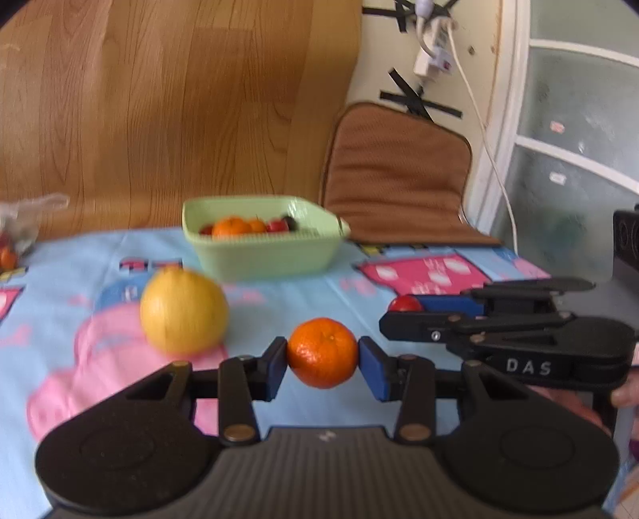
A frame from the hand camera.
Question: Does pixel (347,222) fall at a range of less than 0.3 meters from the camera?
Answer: no

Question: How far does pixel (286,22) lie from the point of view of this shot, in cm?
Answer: around 27.5 centimeters

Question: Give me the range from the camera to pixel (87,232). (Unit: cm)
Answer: around 29.9 centimeters

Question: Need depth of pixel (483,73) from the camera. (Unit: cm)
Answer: around 46.3 centimeters

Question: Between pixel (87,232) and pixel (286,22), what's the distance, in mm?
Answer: around 373 millimeters

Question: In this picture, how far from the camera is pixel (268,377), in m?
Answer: around 0.097 meters

